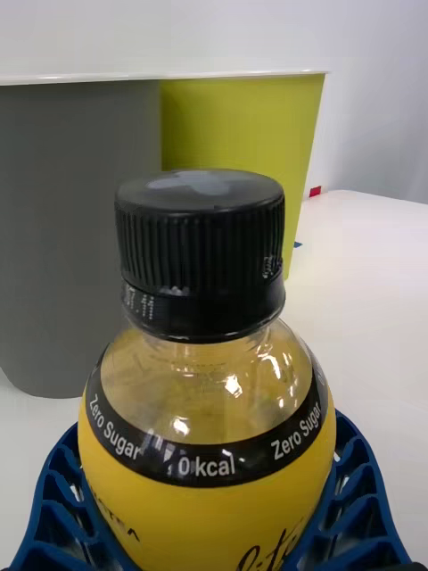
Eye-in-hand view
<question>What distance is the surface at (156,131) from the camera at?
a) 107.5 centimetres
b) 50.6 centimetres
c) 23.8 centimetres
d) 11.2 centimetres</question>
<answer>c) 23.8 centimetres</answer>
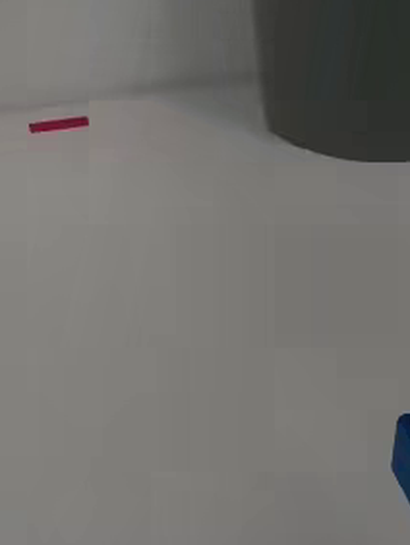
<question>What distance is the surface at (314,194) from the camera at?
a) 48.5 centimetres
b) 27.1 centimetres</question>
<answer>a) 48.5 centimetres</answer>
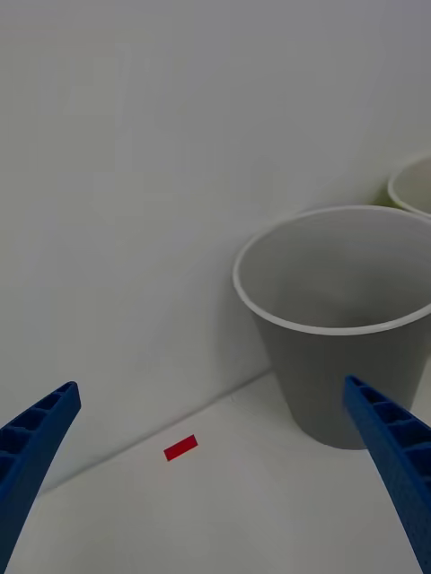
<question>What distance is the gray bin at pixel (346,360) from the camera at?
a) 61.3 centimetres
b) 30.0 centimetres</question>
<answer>b) 30.0 centimetres</answer>
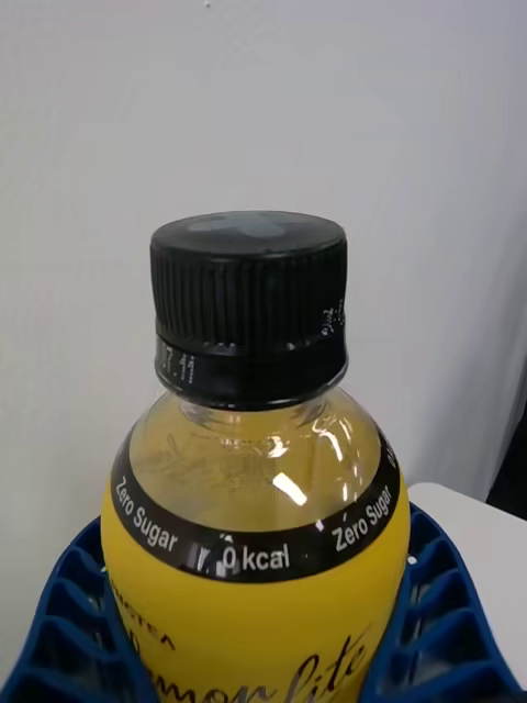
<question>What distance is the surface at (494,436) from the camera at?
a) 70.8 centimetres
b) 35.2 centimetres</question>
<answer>a) 70.8 centimetres</answer>
